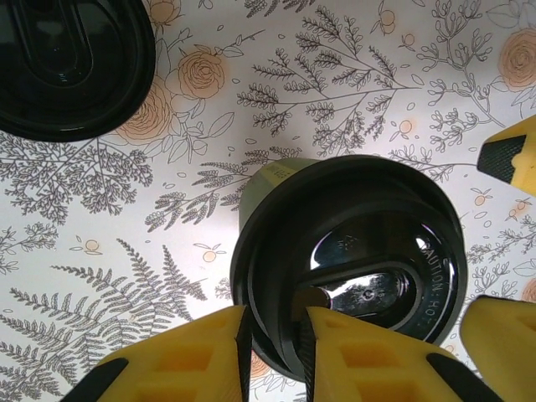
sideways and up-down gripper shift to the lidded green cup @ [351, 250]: 24 millimeters to the right; 11 millimeters up
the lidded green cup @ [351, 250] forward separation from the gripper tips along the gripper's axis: 19 millimeters
